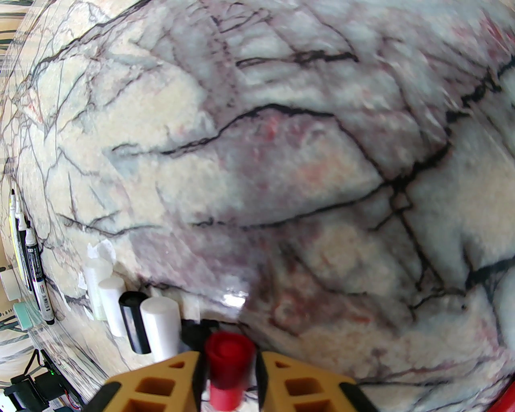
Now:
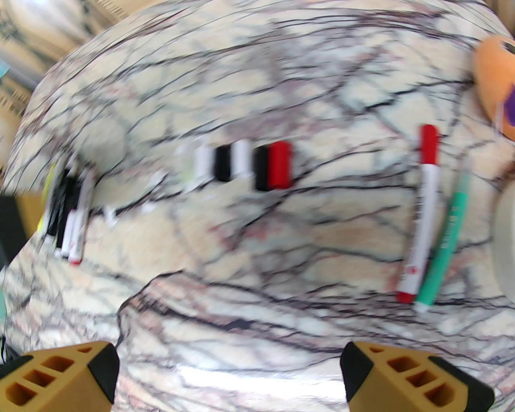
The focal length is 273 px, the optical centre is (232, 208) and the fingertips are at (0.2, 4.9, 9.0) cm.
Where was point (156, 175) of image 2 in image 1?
[80, 277]
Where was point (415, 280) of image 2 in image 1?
out of view
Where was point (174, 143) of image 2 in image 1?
[83, 236]
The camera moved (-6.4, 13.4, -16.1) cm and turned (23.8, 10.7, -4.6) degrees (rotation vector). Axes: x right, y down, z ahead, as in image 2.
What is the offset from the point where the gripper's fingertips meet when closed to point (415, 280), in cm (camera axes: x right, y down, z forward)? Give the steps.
Same point in image 1: out of view, so can't triangulate
Depth by eye ≈ 15.1 cm
Right of the camera ≈ 12.9 cm
Down from the camera ≈ 5.0 cm
Offset = (right, down, depth) - fingertips = (12.9, 5.0, 15.1) - (0.2, 4.9, 9.0) = (12.7, 0.1, 6.1) cm
Would closing now pinch that exact spot? no
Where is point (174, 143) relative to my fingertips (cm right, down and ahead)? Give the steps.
Same point in image 1: (83, 236)
Lens distortion: small
Corrected for the turn = (83, 236) rotated by (-23.8, -10.7, 4.6) degrees = (-30, 359)
Parallax in y = 359 - 143 = 216 px
Pixels from centre = 359 - 208 = 151 px
Depth = (focal length * move down - pixels from centre * move ahead) / parallax = (273 * 13.4 - 151 * (-16.1)) / 216 = (3658.2 - (-2431.1)) / 216 = 6089.3 / 216 = 28.2 cm
Right of the camera ≈ -6.2 cm
Down from the camera ≈ -6.9 cm
Offset = (right, down, depth) - fingertips = (-6.2, -6.9, 28.2) - (0.2, 4.9, 9.0) = (-6.4, -11.8, 19.2) cm
Would closing now pinch that exact spot? no
